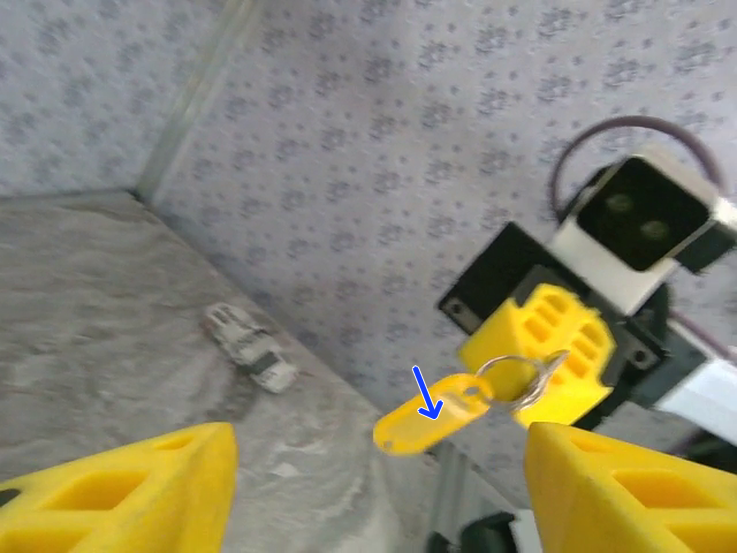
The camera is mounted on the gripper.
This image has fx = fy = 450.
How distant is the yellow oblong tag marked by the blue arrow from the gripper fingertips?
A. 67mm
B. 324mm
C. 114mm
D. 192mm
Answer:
A.
